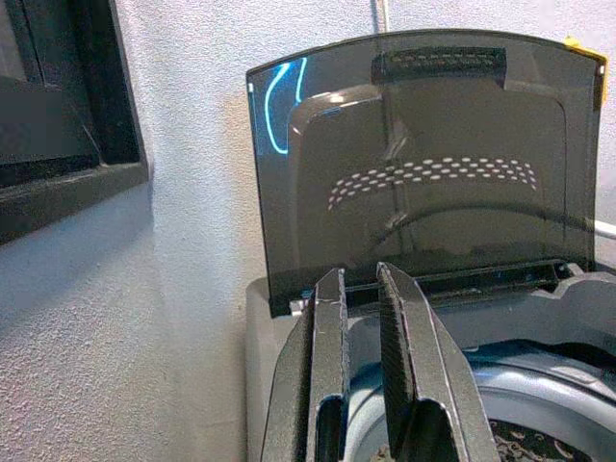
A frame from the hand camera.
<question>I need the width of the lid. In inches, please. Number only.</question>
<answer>11.7</answer>
